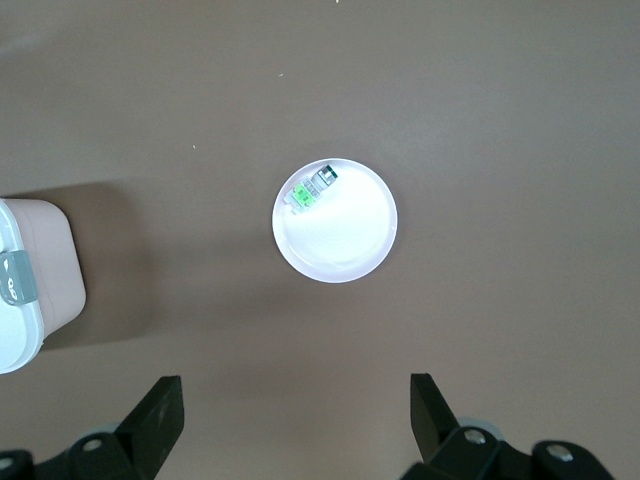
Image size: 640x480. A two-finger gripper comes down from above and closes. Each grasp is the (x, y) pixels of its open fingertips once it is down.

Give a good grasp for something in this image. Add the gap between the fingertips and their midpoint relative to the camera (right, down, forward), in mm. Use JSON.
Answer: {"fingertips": [[275, 188], [322, 204]], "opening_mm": 73, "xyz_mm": [-35, -67, 577]}

